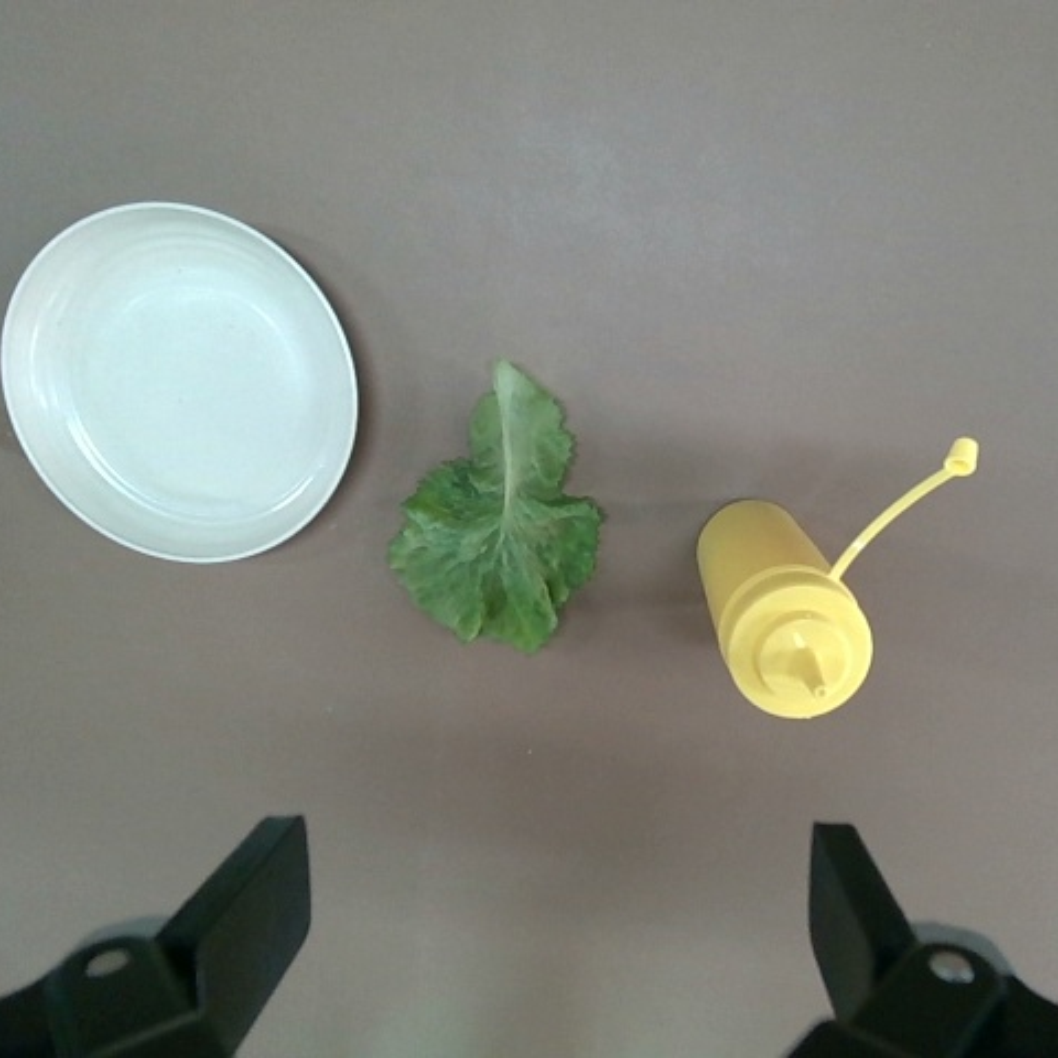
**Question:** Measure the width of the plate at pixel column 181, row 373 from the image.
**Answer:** 19.9 cm

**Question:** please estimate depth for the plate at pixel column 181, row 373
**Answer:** 48.9 cm

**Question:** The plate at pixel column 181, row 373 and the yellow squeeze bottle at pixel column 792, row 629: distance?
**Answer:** 37.6 cm

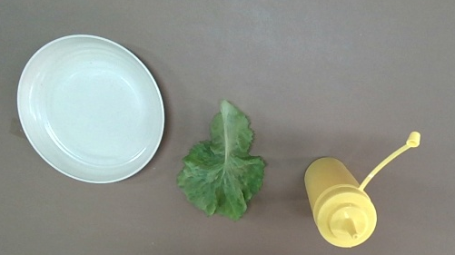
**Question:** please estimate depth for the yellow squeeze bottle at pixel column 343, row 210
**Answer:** 34.7 cm

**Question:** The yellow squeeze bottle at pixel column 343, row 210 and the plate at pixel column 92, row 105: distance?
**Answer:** 37.6 cm

